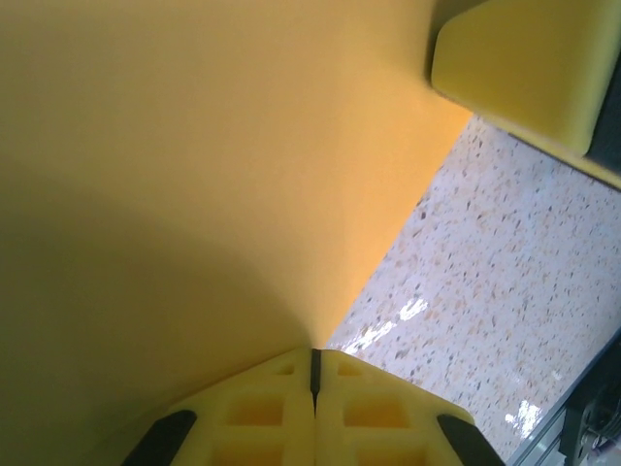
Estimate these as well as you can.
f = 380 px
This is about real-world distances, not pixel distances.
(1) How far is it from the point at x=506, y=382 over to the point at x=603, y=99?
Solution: 15.2 centimetres
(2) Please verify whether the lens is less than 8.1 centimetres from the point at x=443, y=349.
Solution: No
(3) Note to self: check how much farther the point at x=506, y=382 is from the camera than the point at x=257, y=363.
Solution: 9.2 centimetres
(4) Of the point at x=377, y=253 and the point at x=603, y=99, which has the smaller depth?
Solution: The point at x=603, y=99
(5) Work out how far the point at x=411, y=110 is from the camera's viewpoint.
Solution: 9.1 centimetres
